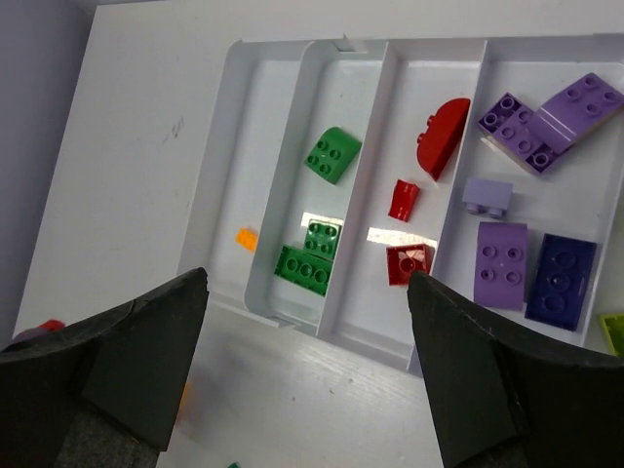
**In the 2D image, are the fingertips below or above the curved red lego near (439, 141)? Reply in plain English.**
The fingertips appear below the curved red lego near (439, 141) in the 2D image.

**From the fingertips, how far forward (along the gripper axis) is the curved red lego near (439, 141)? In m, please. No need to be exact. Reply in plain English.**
That'd be 0.16 m.

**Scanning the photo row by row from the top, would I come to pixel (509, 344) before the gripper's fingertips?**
No.

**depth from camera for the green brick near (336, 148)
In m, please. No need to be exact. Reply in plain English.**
Around 0.35 m.

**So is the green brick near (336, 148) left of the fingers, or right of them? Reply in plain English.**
Hmm, right.

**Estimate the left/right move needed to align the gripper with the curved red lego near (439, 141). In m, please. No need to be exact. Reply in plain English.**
From here, 0.10 m right.

